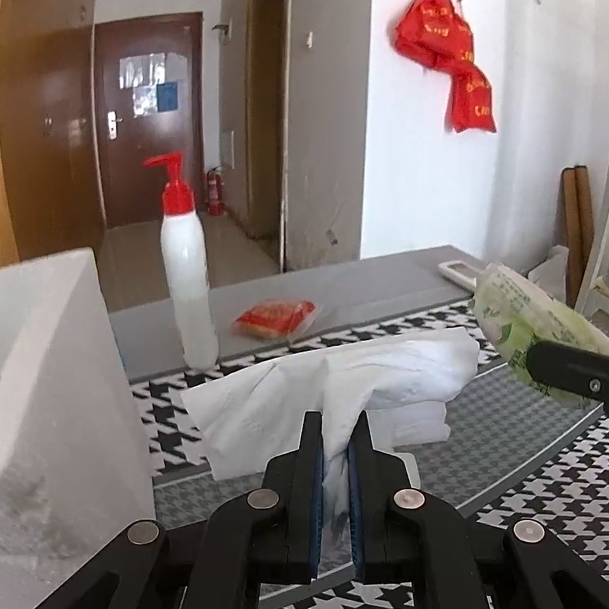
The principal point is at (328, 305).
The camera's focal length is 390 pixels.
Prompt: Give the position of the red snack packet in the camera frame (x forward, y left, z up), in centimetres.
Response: [40.4, 6.0, 0.5]

